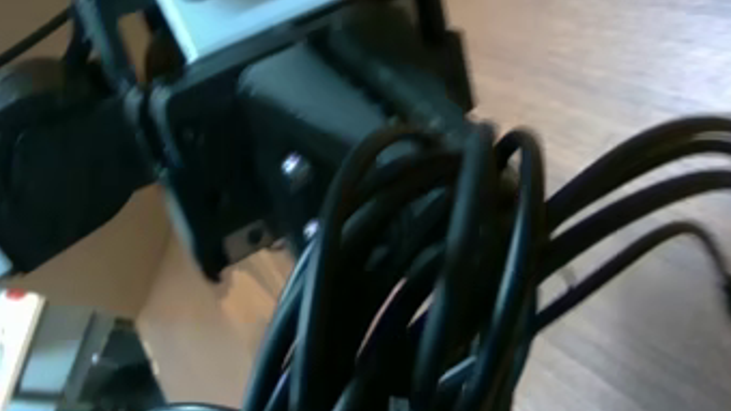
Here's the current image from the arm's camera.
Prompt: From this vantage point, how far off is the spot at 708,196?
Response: It's 0.346 meters away.

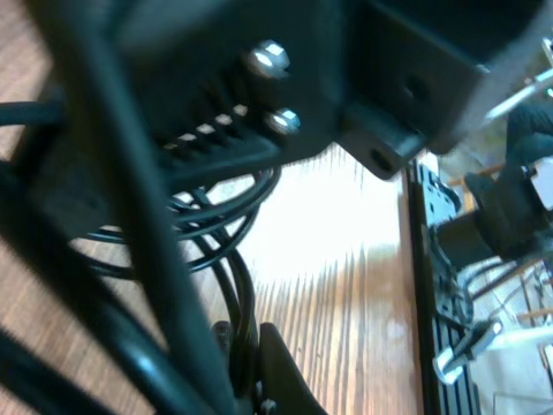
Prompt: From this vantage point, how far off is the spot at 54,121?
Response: It's 0.072 meters away.

